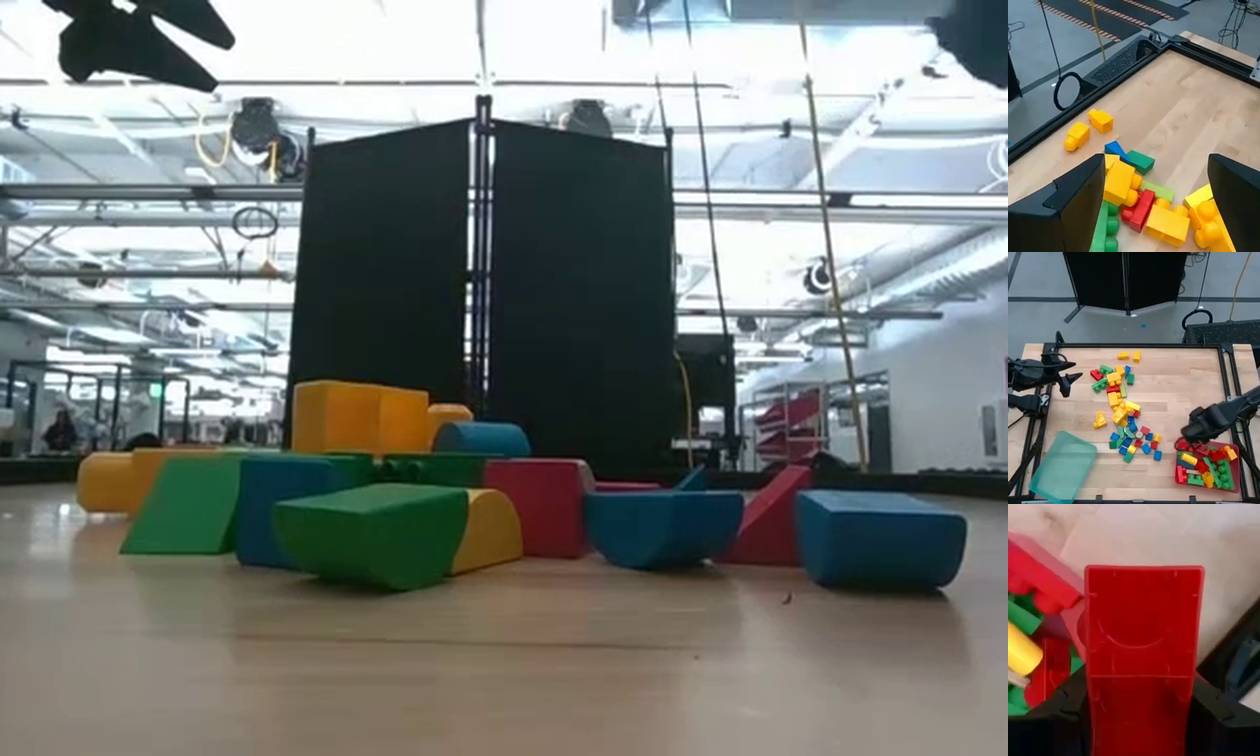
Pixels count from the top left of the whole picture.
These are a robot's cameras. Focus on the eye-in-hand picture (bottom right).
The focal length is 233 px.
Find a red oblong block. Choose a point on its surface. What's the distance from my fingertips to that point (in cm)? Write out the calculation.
Where the fingertips would meet: at (1134, 669), depth ≈ 10.9 cm
Red oblong block: at (1144, 636), depth ≈ 6.8 cm
Forward = object depth - fingertip depth = 6.8 - 10.9 = -4.1 cm
Right of the fingertips ≈ -0.1 cm
Down from the fingertips ≈ -1.7 cm
Total distance = √(forward² + right² + down²) = √((-4.1)² + (-0.1)² + (-1.7)²) = 4.4 cm
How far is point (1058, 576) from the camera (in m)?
0.18
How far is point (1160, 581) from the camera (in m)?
0.06
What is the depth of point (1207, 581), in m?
0.24
